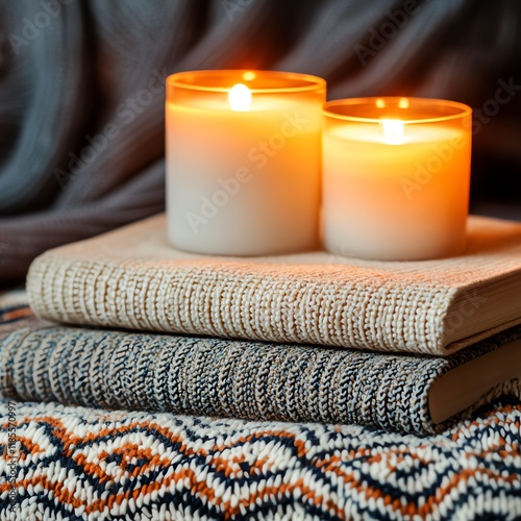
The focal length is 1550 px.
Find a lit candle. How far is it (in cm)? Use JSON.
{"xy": [243, 160], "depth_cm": 77.1}
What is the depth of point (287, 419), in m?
0.712
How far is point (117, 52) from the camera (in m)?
0.914
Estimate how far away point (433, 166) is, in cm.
74.8
